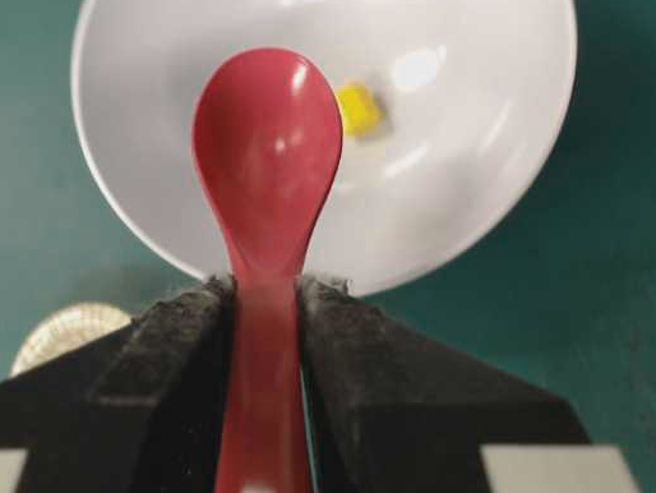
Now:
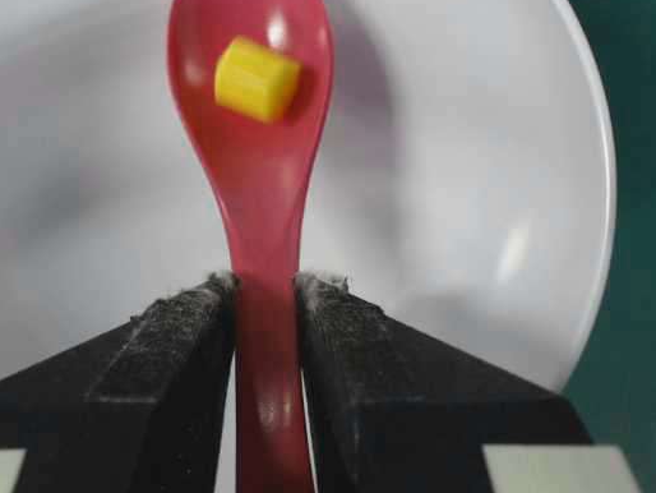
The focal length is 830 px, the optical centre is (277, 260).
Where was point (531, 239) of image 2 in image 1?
[520, 94]
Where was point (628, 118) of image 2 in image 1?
[610, 52]
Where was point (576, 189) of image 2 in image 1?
[548, 48]
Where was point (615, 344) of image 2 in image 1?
[598, 218]
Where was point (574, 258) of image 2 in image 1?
[545, 91]
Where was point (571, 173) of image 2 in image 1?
[545, 40]
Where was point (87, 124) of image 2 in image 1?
[211, 38]
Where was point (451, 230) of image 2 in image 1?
[468, 111]
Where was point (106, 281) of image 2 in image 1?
hidden
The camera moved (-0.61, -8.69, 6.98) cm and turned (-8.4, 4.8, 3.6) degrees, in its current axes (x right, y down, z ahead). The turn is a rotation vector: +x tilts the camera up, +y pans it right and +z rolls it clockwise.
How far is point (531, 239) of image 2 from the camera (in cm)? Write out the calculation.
Same point in image 1: (520, 94)
Lens distortion: small
Corrected for the turn = (520, 94) rotated by (8.4, -4.8, -3.6) degrees = (440, -46)
Parallax in y = -46 - 239 = -285 px
Pixels from centre = -46 - 260 = -306 px
Depth = (focal length * move down - pixels from centre * move ahead) / parallax = (830 * (-8.69) - (-306) * 6.98) / (-285) = (-7212.7 - (-2135.88)) / (-285) = -5076.82 / (-285) = 17.8 cm
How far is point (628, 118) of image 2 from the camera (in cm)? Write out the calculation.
Same point in image 1: (610, 52)
Lens distortion: small
Corrected for the turn = (610, 52) rotated by (8.4, -4.8, -3.6) degrees = (528, -94)
Parallax in y = -94 - 118 = -212 px
Pixels from centre = -94 - 260 = -354 px
Depth = (focal length * move down - pixels from centre * move ahead) / parallax = (830 * (-8.69) - (-354) * 6.98) / (-212) = (-7212.7 - (-2470.92)) / (-212) = -4741.78 / (-212) = 22.4 cm
